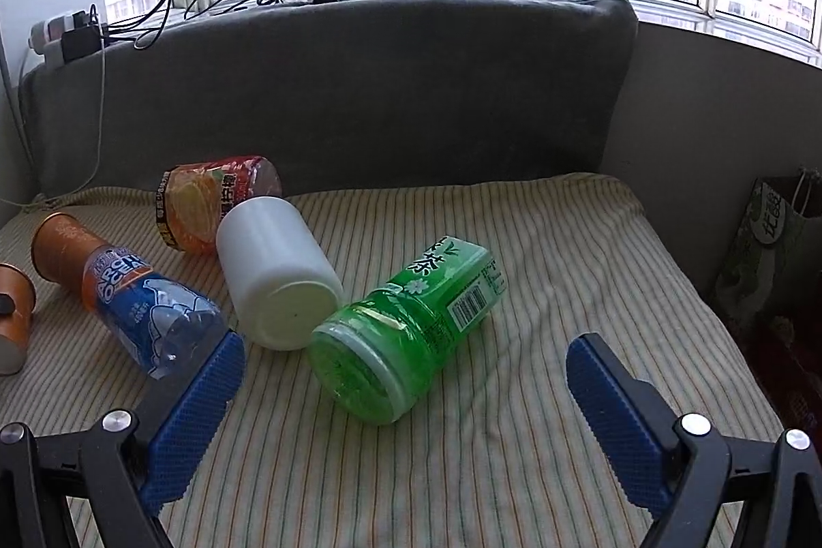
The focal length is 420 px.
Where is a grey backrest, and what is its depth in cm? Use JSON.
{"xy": [412, 88], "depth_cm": 42.5}
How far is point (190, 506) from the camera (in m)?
0.166
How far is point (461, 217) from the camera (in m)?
0.382
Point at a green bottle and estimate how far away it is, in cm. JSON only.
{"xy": [378, 352], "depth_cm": 18.9}
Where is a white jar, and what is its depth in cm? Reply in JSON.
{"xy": [283, 284], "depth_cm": 23.4}
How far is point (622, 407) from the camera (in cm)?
7.5
